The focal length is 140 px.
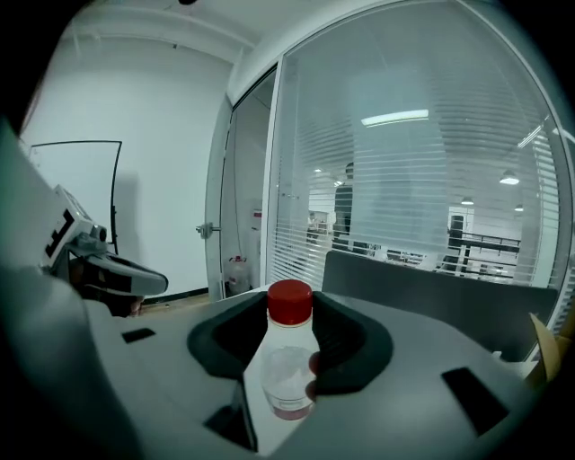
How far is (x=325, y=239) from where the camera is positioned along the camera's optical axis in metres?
0.531

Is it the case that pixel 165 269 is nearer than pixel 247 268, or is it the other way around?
pixel 165 269

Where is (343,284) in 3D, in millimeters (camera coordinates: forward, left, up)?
(403, -176, -191)

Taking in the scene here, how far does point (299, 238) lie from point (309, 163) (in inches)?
13.40

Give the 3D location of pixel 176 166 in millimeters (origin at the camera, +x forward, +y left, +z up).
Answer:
(1180, 1261, 660)

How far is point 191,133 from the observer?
1.212m

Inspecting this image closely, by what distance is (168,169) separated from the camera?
1.125 meters

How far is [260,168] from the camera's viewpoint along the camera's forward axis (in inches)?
77.92

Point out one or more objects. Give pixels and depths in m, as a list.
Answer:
- red cap (290, 303): 0.092 m

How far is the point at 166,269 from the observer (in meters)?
1.201

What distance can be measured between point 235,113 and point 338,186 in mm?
2011

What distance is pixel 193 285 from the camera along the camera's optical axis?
55.69 inches

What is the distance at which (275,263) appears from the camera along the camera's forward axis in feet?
2.360

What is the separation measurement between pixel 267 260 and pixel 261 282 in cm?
14.7

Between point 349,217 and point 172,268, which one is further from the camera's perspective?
point 172,268

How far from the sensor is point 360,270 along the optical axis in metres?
0.367

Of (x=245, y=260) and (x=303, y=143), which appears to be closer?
(x=303, y=143)

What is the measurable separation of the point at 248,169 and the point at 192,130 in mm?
904
